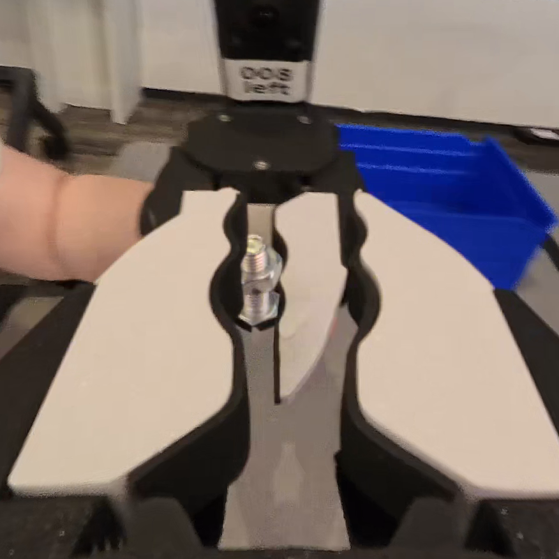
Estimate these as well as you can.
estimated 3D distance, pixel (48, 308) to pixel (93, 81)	100 in
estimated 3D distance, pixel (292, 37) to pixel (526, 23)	120 in
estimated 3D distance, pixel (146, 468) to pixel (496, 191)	25 in
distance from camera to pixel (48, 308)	19 in
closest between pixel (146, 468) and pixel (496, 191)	pixel (146, 468)
